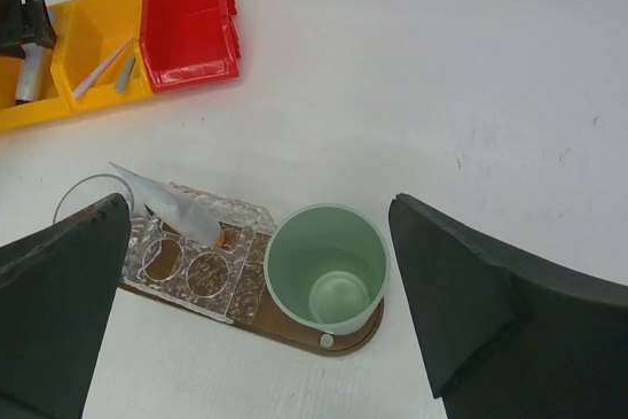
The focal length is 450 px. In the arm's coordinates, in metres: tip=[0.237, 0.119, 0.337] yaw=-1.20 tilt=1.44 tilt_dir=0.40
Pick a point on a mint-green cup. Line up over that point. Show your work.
Mint-green cup: at (327, 257)
Going straight down, the gripper lands at: (335, 341)
Gap right in the picture: about 0.001 m
Gap up in the picture: about 0.065 m
Picture right, in the arm's axes = (cos(yaw), sin(yaw)) = (cos(-1.20), sin(-1.20)) = (0.362, -0.932)
Picture up, in the arm's axes = (-sin(yaw), cos(yaw)) = (0.932, 0.362)
Move = gap right * picture right + gap up * picture up = 0.001 * (0.362, -0.932) + 0.065 * (0.932, 0.362) = (0.061, 0.023) m
New position = tip + move = (0.237, 0.119) + (0.061, 0.023) = (0.298, 0.142) m
Length of the move = sqrt(0.061^2 + 0.023^2) = 0.065 m
Lined up already (within 0.02 m)? 0.065 >= 0.02, so no
